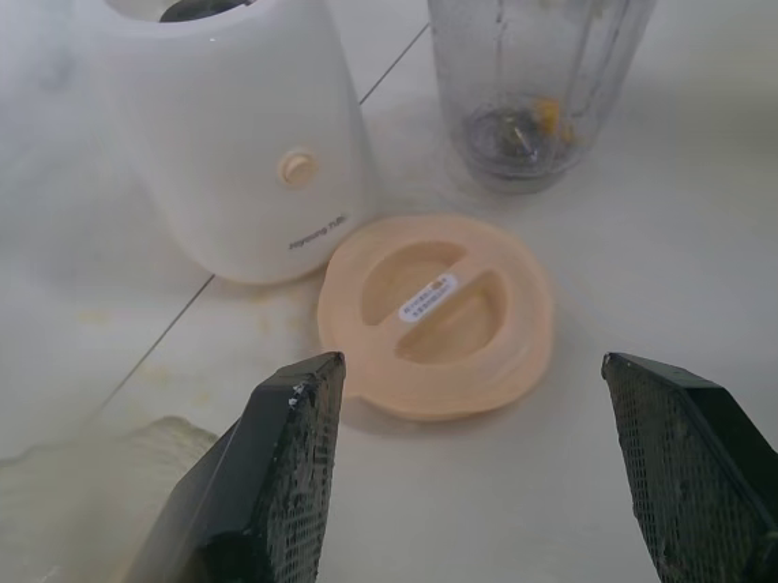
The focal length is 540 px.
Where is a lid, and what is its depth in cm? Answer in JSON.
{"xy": [435, 303], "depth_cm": 27.3}
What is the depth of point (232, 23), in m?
0.211
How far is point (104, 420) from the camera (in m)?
0.275
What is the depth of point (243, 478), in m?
0.060
